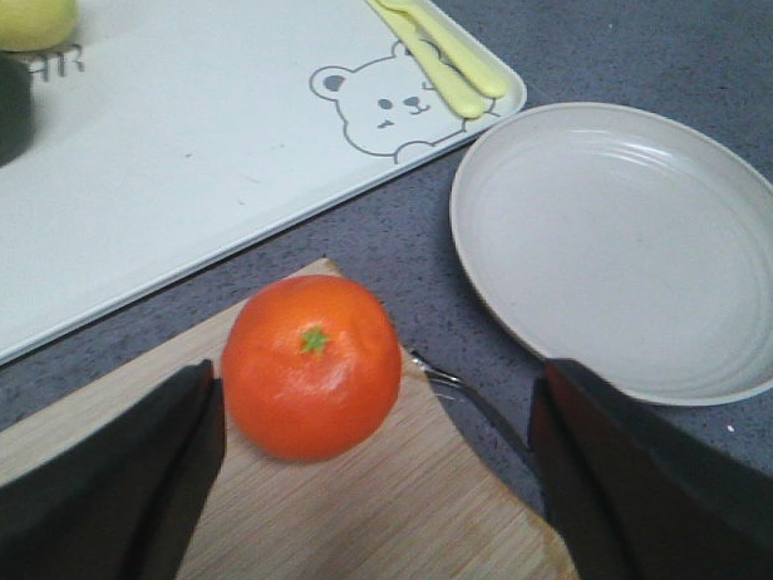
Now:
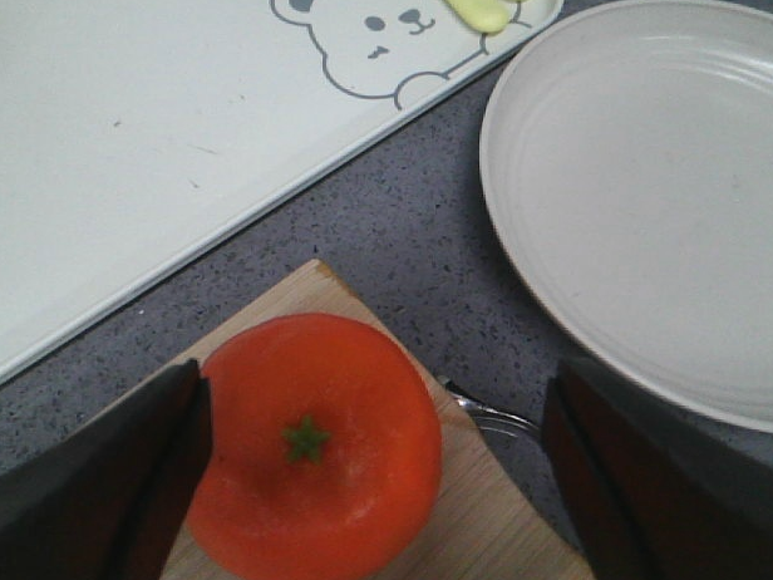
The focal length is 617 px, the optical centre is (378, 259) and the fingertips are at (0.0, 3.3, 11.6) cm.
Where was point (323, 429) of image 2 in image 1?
[326, 336]
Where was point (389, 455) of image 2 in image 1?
[366, 356]
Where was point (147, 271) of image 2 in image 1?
[201, 255]
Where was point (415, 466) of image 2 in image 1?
[382, 368]
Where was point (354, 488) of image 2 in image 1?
[343, 372]
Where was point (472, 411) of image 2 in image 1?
[427, 371]
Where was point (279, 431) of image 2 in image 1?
[297, 334]
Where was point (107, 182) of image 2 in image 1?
[176, 195]
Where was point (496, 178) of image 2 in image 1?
[462, 219]
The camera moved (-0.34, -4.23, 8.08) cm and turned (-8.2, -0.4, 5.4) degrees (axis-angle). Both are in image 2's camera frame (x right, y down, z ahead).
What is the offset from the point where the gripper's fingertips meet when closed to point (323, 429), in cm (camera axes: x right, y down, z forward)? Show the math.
In image 1: (326, 336)
Lens distortion: small
With the camera's turn undone = (326, 336) rotated by (8.2, 0.4, -5.4) degrees = (334, 252)
Shift in y = 252 − 429 = -177 px
Pixels from centre = 252 − 259 = -7 px
Depth = (focal length × move down − pixels from centre × move ahead) / shift = (617 × (-4.23) − (-7) × 8.08) / (-177) = (-2609.91 − (-56.56)) / (-177) = -2553.35 / (-177) = 14.4 cm
Right of the camera = (x − centre x) × depth / focal length = (323 − 378) × 14.4 / 617 = -1.3 cm
Down from the camera = (y − centre y) × depth / focal length = (429 − 259) × 14.4 / 617 = 4.0 cm
From the fingertips = (right, down, depth) − fingertips = (-1.3, 4.0, 14.4) − (0.0, 3.3, 11.6) = (-1.3, 0.7, 2.8) cm
Would the fingertips close on that exact spot? no
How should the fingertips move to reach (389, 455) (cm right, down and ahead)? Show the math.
In image 1: (366, 356)
Lens distortion: small
With the camera's turn undone = (366, 356) rotated by (8.2, 0.4, -5.4) degrees = (375, 268)
Shift in y = 268 − 455 = -187 px
Pixels from centre = 268 − 259 = 9 px
Depth = (focal length × move down − pixels from centre × move ahead) / shift = (617 × (-4.23) − 9 × 8.08) / (-187) = (-2609.91 − 72.72) / (-187) = -2682.63 / (-187) = 14.3 cm
Right of the camera = (x − centre x) × depth / focal length = (389 − 378) × 14.3 / 617 = 0.3 cm
Down from the camera = (y − centre y) × depth / focal length = (455 − 259) × 14.3 / 617 = 4.5 cm
From the fingertips = (right, down, depth) − fingertips = (0.3, 4.5, 14.3) − (0.0, 3.3, 11.6) = (0.3, 1.2, 2.7) cm
Would the fingertips close on that exact spot? no
